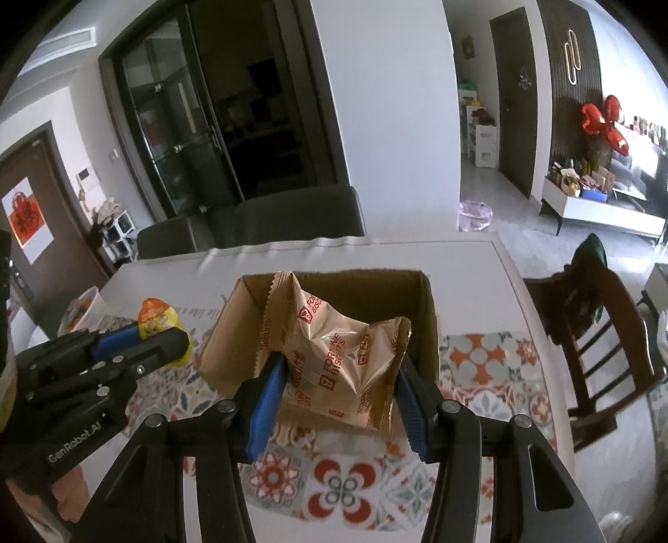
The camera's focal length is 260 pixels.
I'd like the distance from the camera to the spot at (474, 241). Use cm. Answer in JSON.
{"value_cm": 52}
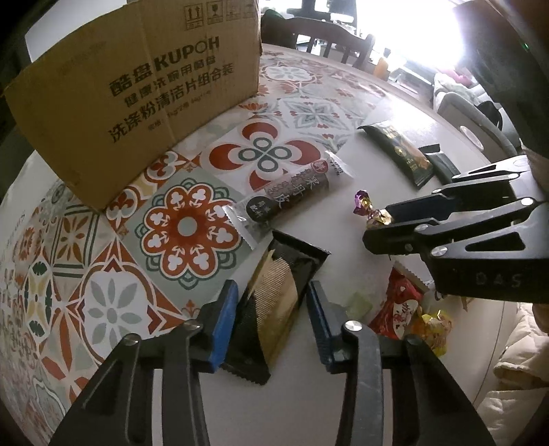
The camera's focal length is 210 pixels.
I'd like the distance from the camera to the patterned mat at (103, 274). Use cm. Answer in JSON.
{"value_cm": 12}
